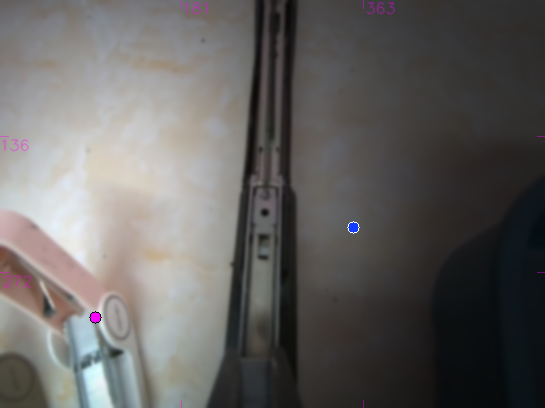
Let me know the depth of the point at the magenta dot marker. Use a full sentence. Along the camera's viewing axis, the point at the magenta dot marker is 11.8 cm out.
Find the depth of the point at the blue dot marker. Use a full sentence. Seen from the camera, the point at the blue dot marker lies at a depth of 15.3 cm.
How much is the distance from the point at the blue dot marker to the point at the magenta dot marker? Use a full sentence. Measured point to point, the point at the blue dot marker and the point at the magenta dot marker are 13.5 cm apart.
